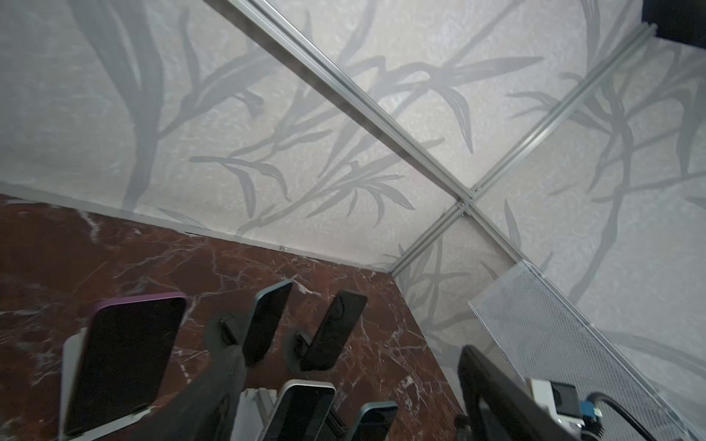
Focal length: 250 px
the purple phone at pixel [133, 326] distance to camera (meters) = 0.23
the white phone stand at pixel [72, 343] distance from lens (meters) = 0.28
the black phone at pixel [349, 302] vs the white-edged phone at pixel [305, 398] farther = black phone
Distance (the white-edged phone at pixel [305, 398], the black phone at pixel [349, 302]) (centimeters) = 16
